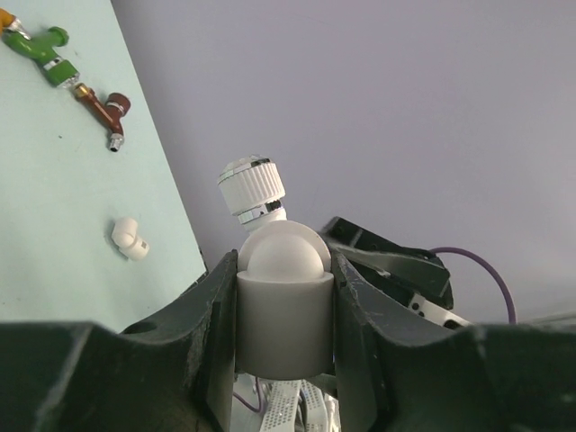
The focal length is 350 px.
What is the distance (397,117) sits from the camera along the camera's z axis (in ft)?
2.472

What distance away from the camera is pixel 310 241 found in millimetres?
133

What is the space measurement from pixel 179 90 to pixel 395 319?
2.765 feet

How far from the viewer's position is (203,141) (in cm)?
82.5

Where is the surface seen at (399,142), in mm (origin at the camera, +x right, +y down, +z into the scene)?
(235, -166, 765)

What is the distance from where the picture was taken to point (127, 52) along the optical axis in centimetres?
73.4

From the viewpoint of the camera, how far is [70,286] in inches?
17.96

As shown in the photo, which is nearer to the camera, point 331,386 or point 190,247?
point 331,386

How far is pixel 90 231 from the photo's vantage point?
514 mm

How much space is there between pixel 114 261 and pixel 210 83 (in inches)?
18.07

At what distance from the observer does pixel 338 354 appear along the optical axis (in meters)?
0.109

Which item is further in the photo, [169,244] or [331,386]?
[169,244]

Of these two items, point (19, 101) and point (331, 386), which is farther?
point (19, 101)

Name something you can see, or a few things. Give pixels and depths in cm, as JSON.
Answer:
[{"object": "small loose connector", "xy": [129, 238], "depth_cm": 54.7}]

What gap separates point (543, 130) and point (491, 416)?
86.8cm

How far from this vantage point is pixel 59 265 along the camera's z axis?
17.68 inches

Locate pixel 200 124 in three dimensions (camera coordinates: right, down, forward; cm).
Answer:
(-21.2, -21.9, 81.7)

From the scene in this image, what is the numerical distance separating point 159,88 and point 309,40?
358 millimetres
